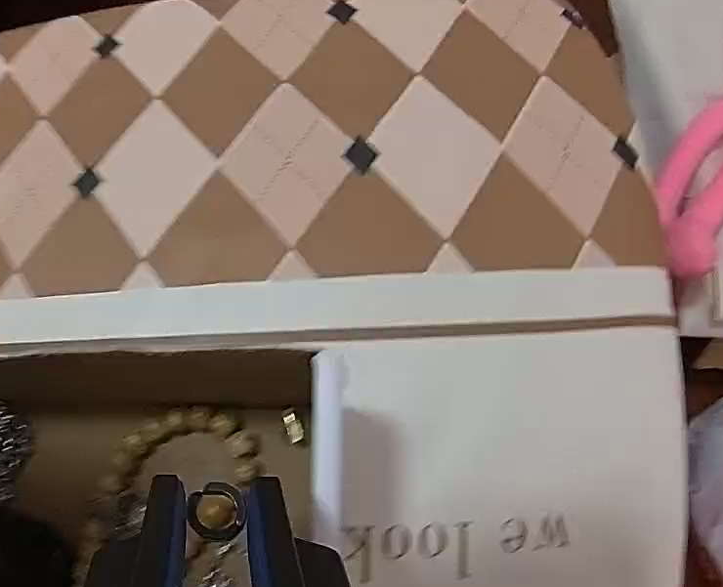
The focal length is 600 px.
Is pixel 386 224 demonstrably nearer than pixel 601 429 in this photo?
No

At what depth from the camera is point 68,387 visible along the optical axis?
0.587ft

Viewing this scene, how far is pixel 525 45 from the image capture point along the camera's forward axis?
10.52 inches

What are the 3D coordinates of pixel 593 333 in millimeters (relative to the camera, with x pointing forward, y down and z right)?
(221, 14, 91)

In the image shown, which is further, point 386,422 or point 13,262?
point 13,262

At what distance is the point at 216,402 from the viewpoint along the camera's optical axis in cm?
19.9

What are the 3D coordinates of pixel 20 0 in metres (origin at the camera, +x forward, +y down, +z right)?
(0.908, -0.578, -0.603)

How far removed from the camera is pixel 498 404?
21.3cm

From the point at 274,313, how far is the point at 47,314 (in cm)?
9.5

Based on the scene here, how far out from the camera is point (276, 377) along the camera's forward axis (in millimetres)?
170

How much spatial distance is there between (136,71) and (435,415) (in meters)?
0.21

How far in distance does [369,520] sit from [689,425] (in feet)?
1.93

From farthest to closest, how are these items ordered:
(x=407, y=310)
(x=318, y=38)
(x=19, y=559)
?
(x=318, y=38) > (x=407, y=310) > (x=19, y=559)

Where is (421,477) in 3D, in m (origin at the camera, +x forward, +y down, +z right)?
(0.204, 0.063, 0.023)

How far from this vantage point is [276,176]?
0.24 metres

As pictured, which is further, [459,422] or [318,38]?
[318,38]

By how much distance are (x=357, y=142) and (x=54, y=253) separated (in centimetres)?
13.8

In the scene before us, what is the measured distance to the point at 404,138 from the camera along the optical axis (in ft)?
0.82

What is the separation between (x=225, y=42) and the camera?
268mm

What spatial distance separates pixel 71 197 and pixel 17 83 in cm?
9.0

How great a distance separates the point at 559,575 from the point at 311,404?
0.11 meters

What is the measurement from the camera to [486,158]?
0.806 feet

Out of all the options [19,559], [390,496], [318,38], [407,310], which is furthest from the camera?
[318,38]
